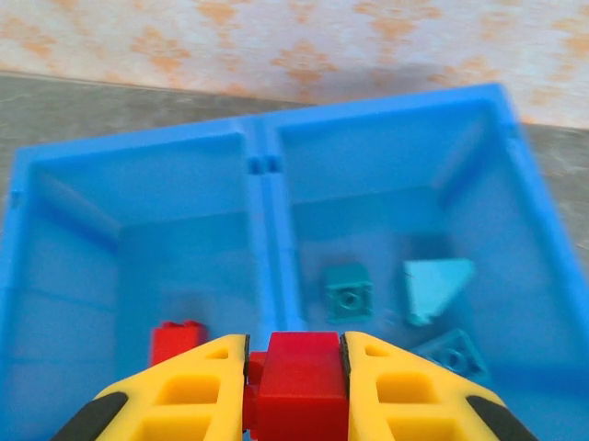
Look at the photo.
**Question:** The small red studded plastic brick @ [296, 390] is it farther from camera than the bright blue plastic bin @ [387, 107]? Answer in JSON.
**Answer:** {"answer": false}

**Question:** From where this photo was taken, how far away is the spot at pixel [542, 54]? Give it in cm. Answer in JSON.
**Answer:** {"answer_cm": 28.1}

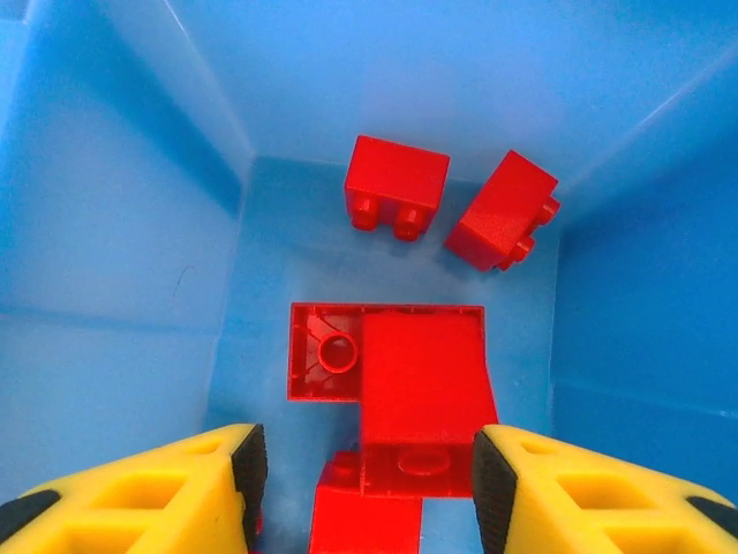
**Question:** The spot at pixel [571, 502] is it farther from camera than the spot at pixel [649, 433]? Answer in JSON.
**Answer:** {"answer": false}

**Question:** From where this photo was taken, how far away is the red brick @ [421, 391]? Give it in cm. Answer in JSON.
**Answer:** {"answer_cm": 11.2}

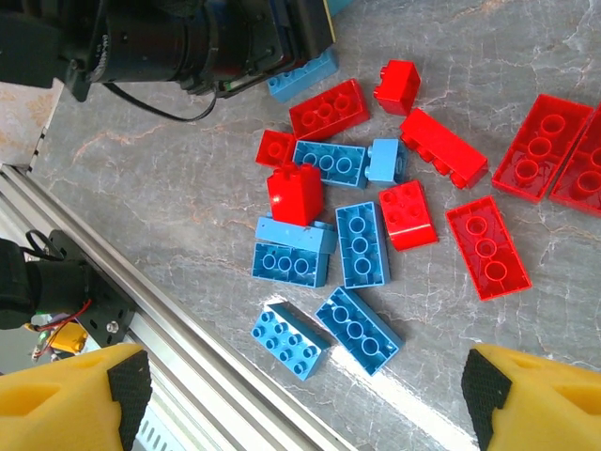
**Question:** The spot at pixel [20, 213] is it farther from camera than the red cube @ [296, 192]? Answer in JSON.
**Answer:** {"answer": true}

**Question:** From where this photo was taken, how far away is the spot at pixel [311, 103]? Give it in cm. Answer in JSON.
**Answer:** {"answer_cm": 31.9}

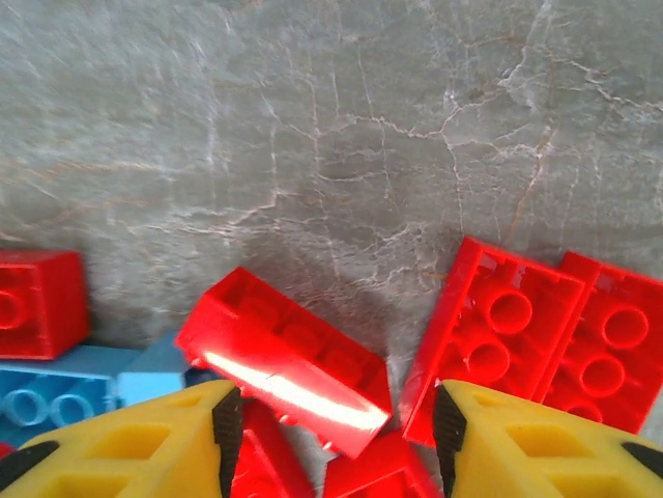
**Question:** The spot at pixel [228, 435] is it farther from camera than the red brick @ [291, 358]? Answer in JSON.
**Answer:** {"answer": false}

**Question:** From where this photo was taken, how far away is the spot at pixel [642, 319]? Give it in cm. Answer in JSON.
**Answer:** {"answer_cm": 11.4}

